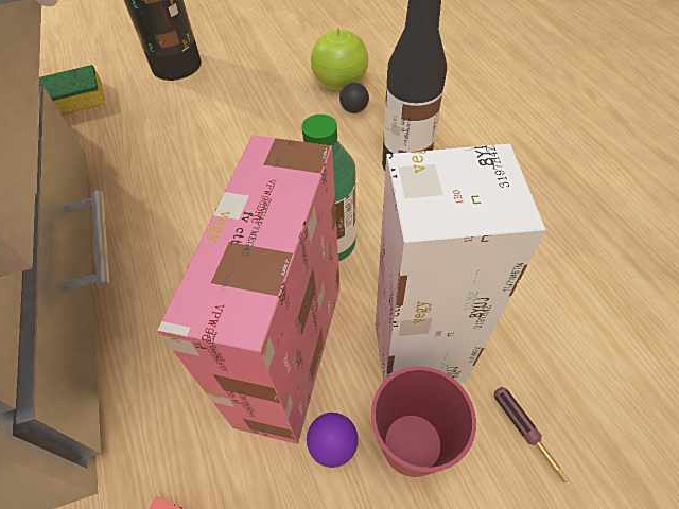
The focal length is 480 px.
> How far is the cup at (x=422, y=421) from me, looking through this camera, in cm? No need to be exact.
About 42 centimetres.
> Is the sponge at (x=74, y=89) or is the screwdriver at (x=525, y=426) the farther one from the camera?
The sponge.
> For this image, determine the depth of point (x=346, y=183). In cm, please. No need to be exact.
About 43 centimetres.
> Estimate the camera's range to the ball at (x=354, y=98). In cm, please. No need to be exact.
About 63 centimetres.
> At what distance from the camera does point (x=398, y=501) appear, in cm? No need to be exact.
About 39 centimetres.
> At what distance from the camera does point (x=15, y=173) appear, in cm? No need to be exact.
About 22 centimetres.
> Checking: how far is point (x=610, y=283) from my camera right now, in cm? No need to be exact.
About 50 centimetres.
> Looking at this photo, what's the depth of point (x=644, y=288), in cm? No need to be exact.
About 49 centimetres.
